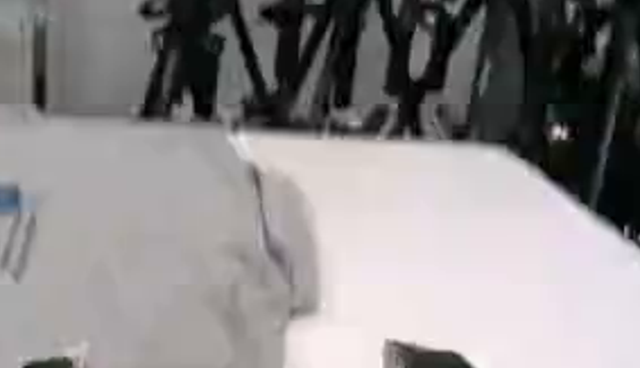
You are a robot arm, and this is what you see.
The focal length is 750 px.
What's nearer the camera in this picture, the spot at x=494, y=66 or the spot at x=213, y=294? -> spot at x=213, y=294
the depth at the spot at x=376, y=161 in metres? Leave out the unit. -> 0.70
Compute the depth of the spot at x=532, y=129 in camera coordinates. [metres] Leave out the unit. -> 1.33
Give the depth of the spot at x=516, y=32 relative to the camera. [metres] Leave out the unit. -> 1.37
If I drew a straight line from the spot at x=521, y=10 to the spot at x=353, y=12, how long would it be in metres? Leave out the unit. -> 0.30
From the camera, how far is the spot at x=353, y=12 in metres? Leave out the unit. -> 1.28
